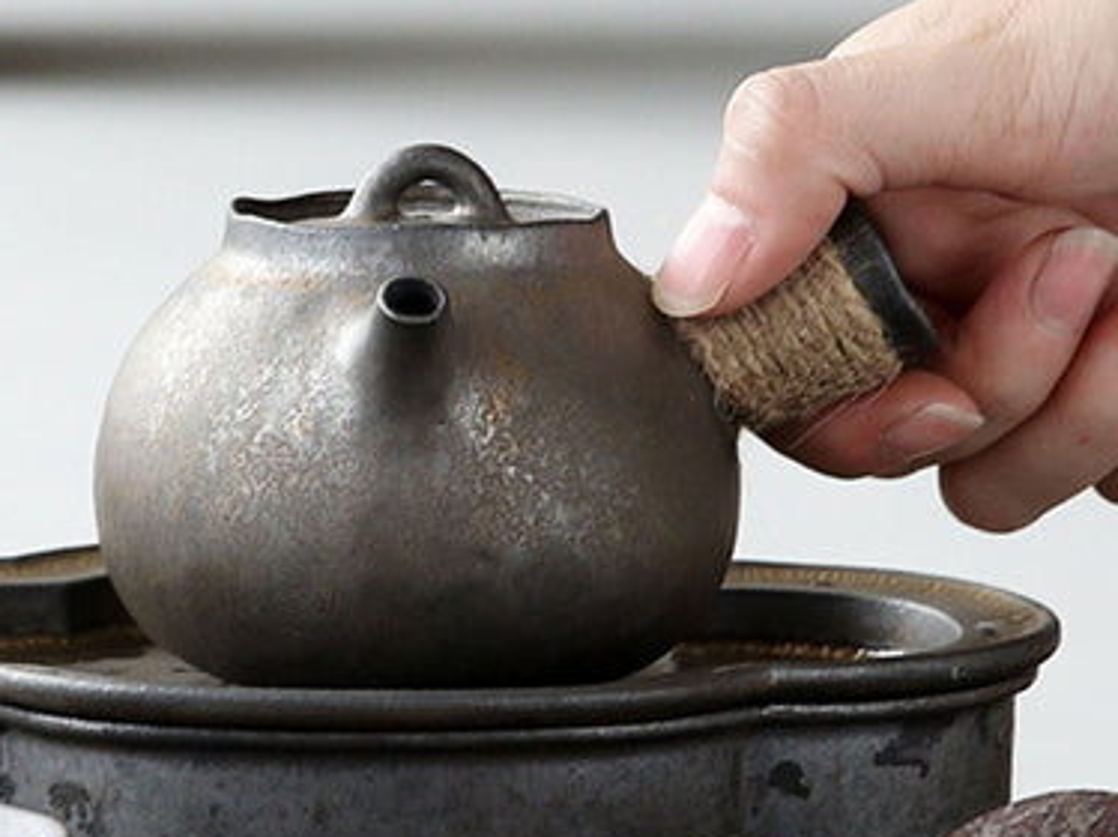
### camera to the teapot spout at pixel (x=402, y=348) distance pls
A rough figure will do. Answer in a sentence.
I'd estimate 76 centimetres.

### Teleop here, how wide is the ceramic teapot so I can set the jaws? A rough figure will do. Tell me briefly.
Probably around 9 centimetres.

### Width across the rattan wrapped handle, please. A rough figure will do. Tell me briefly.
Approximately 2 centimetres.

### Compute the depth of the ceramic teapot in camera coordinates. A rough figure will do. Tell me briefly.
About 76 centimetres from the camera.

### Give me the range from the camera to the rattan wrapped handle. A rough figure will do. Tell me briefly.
Somewhere near 81 centimetres.

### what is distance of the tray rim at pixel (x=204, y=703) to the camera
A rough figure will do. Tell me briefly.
Maybe 74 centimetres.

